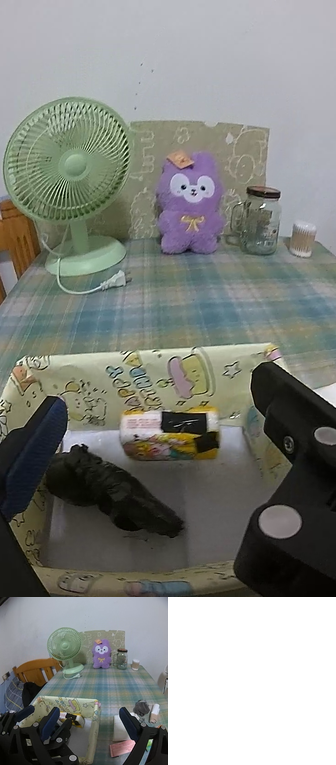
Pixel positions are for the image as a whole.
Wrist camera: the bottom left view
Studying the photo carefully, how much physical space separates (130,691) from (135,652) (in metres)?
0.40

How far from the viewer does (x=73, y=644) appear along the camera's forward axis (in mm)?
441

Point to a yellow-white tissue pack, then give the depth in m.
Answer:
(74,719), 0.194 m

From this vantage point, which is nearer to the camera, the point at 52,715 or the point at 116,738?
the point at 52,715

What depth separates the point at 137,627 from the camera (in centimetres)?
40.6

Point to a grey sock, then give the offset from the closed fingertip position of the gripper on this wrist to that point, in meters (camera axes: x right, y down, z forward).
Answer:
[141, 707], offset (0.181, 0.043, 0.079)

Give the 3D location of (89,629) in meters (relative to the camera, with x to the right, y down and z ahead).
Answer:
(0.033, -0.398, 0.520)

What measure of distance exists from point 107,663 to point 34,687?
2.546ft

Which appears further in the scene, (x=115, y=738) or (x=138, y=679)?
(x=138, y=679)

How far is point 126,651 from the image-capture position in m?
0.45

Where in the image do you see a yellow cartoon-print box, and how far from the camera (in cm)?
(64, 701), 21.8 cm

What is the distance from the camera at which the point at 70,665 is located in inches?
23.46

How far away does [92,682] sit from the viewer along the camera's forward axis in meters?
0.43

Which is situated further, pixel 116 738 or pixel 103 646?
pixel 103 646

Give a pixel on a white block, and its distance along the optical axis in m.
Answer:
(118, 729), 0.181 m

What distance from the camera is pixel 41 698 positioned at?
0.779 ft

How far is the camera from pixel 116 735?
16.8 cm

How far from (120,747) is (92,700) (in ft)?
0.51

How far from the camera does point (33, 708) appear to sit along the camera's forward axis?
14.6 centimetres

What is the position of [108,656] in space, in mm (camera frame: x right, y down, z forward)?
(173, -180, 528)

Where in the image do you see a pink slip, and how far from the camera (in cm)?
[122, 747], 13.7 cm

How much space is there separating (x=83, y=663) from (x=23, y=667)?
0.83 meters

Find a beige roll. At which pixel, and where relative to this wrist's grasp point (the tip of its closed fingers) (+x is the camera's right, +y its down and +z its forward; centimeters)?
[154, 714], offset (23.5, 7.0, 5.2)
